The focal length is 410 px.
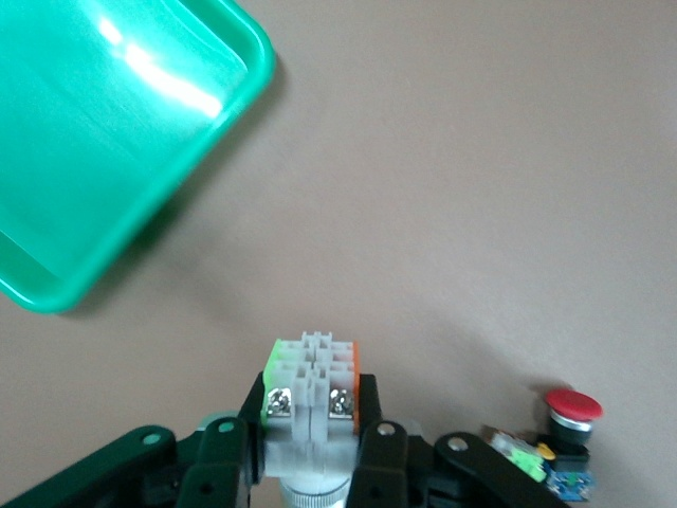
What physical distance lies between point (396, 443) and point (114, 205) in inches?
10.88

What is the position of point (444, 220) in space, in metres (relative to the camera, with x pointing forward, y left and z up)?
(0.314, -0.079, 0.029)

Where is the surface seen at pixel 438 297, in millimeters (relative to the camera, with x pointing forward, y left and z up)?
(319, -75, -31)

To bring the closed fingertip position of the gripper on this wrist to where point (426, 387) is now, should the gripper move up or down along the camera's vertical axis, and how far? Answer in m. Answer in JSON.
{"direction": "down", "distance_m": 0.040}

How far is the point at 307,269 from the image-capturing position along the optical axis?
0.312 meters

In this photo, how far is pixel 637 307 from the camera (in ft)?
1.074

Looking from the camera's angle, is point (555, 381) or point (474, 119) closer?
point (474, 119)

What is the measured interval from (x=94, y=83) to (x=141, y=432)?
0.279 meters

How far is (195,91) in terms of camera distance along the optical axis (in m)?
0.295

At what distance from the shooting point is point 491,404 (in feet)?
1.079

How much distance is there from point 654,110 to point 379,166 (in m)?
0.218

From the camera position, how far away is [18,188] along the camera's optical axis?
29.5cm

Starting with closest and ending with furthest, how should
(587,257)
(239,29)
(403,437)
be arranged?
(403,437) < (239,29) < (587,257)

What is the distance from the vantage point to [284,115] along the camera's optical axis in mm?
301

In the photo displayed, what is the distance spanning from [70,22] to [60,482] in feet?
1.043

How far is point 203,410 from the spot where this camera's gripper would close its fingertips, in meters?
0.190

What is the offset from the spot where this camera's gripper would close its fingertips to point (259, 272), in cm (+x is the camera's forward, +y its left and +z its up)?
(14.6, 5.2, 5.2)

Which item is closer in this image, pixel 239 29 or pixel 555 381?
pixel 239 29

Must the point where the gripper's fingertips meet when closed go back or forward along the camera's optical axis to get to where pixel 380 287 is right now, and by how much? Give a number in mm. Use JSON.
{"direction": "forward", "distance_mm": 152}

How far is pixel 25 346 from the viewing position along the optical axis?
30.5 cm

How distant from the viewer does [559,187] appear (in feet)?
1.036

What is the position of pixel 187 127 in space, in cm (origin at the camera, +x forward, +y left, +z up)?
(29.7, 11.2, 9.5)

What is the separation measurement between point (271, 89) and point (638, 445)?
41.0 centimetres

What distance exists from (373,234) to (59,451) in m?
0.294

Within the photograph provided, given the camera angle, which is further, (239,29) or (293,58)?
(293,58)

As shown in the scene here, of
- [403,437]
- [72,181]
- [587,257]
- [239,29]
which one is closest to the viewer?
[403,437]

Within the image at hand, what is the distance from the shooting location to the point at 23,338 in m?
0.305
